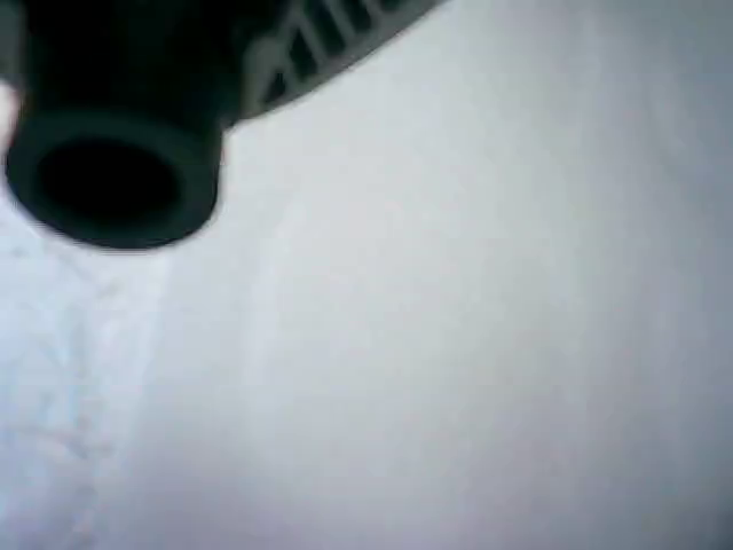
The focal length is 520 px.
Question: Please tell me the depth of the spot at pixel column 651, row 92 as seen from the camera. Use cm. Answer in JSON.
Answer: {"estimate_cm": 16.8}

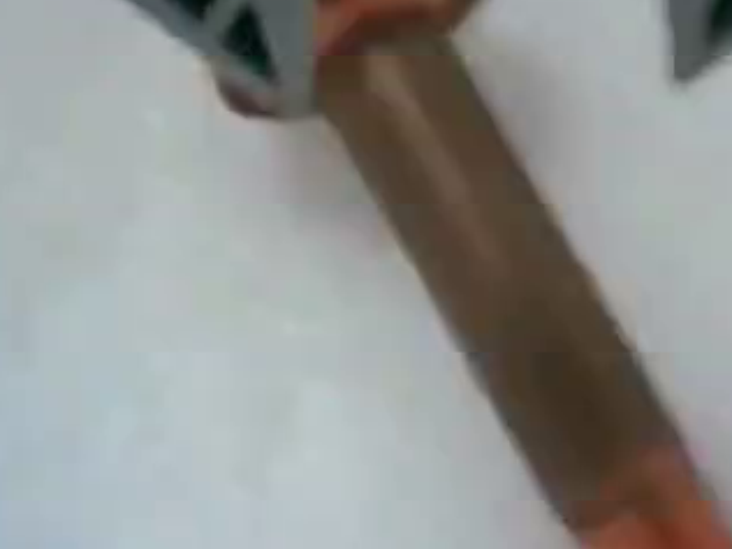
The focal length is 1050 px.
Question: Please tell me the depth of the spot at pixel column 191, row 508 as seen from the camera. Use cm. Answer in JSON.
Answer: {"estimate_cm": 18.4}

